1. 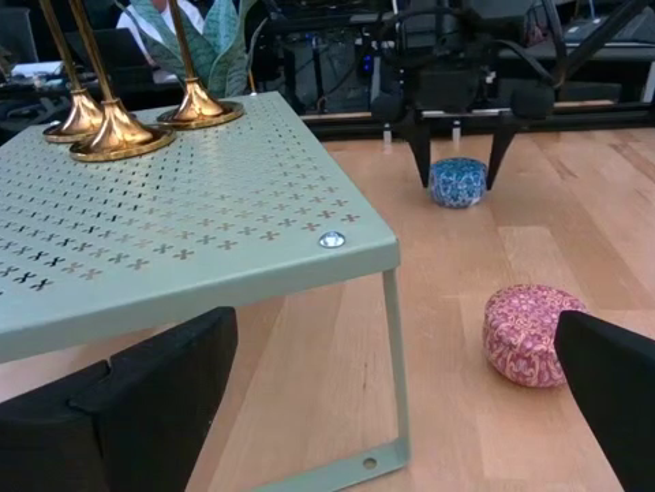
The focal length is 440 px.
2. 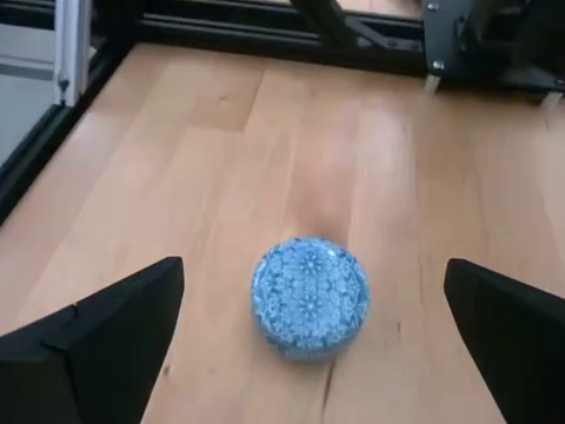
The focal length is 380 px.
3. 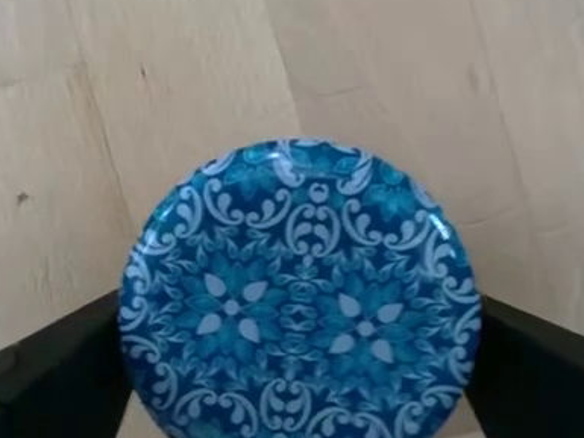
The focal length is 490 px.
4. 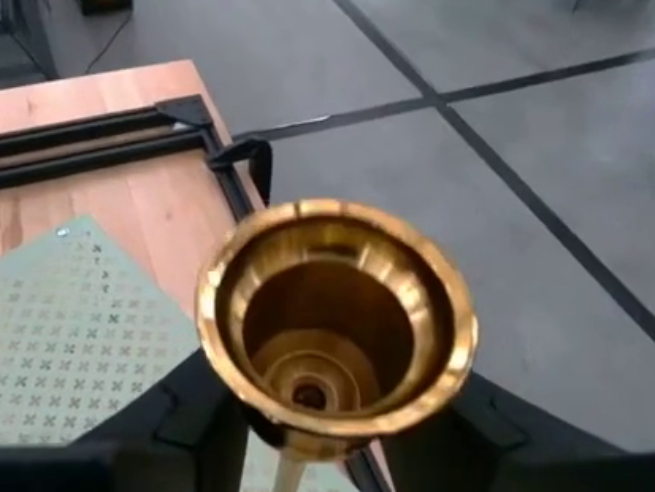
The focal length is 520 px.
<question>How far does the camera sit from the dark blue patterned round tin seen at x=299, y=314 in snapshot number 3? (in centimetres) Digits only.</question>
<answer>8.1</answer>
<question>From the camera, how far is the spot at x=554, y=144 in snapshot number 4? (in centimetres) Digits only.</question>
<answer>214.8</answer>
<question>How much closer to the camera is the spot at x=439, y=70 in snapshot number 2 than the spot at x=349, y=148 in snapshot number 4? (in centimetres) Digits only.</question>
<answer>164.1</answer>
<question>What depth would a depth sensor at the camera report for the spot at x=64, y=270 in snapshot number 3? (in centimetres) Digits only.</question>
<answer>11.8</answer>
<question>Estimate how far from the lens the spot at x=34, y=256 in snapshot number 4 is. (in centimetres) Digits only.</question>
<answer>33.5</answer>
